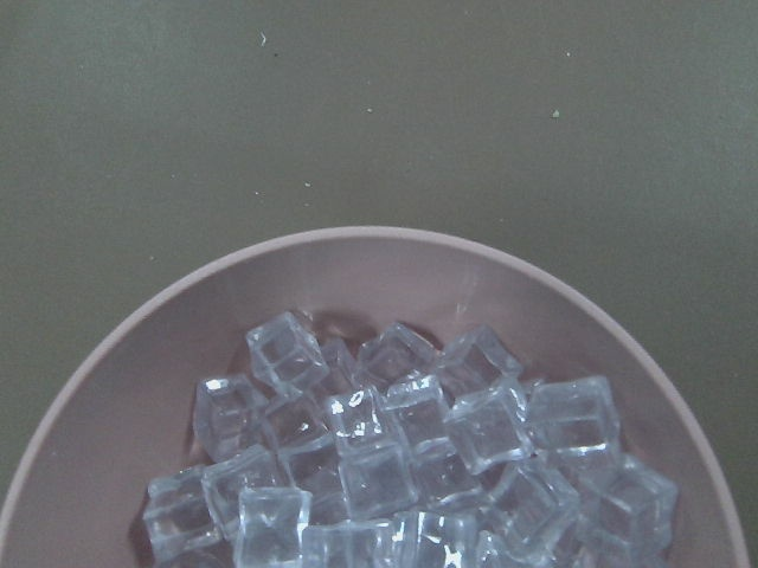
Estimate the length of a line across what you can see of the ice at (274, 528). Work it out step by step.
Real size ≈ 2.1 cm
Endpoints: (239, 525), (301, 531)
Size in the image = √((301 − 239)² + (531 − 525)²) = 62 px
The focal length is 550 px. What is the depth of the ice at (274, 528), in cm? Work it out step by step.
Distance = focal length × real size / size in the image = 550 × 2.1 / 62 = 18.6 cm
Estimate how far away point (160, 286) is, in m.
0.261
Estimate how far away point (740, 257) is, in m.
0.256
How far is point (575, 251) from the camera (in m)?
0.259
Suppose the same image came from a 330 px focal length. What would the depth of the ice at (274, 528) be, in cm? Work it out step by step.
Distance = focal length × real size / size in the image = 330 × 2.1 / 62 = 11.2 cm
